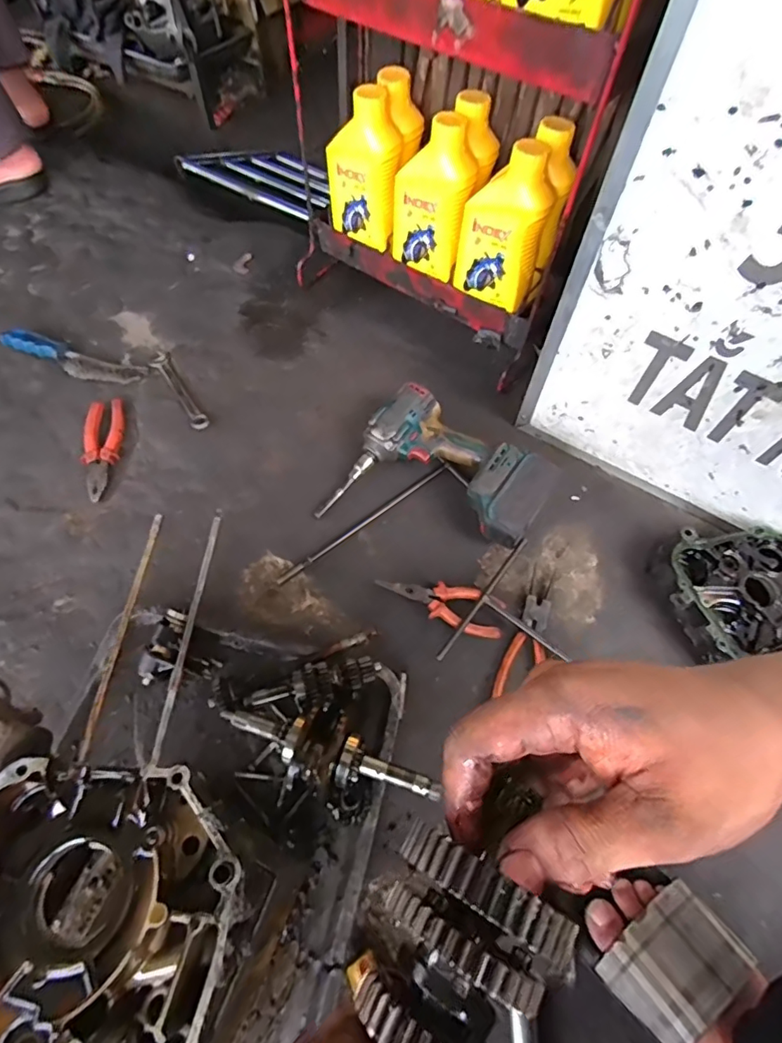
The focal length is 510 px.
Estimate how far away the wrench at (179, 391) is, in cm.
79.2
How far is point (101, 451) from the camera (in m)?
0.726
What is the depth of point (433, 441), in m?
0.626
